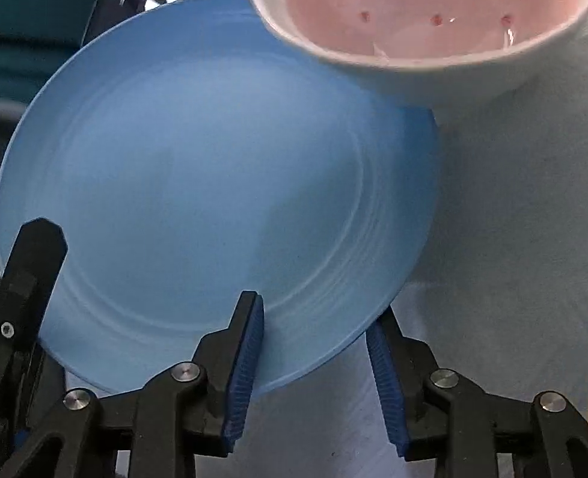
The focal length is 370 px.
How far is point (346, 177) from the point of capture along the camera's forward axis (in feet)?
0.47

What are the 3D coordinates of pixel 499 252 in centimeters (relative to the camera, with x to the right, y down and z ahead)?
(7.5, 0.6, 12.1)

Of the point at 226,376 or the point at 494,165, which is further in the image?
the point at 494,165

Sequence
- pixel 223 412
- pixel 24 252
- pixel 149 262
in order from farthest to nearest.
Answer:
pixel 149 262, pixel 24 252, pixel 223 412

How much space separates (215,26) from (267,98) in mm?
53

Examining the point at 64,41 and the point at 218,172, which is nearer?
the point at 218,172

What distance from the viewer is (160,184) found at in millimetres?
164

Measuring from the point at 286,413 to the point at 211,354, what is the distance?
0.500ft

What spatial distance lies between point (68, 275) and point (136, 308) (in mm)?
36

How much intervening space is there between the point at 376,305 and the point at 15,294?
11.4cm

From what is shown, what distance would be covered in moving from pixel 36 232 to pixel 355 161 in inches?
4.78

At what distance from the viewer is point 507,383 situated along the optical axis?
0.366ft

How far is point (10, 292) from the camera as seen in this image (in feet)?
0.30

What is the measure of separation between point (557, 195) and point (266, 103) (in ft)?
0.42

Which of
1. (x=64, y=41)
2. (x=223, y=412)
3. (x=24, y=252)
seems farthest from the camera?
(x=64, y=41)

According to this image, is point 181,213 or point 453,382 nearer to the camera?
point 453,382

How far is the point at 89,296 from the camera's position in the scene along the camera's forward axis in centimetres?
13.8

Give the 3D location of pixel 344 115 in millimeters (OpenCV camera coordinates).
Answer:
(21, -52, 148)

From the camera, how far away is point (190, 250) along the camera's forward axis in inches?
5.99

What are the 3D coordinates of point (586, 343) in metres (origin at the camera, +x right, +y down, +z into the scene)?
(0.094, 0.037, 0.090)

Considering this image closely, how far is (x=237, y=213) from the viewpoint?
0.15 meters

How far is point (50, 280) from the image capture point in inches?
4.10

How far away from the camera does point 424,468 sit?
134 millimetres
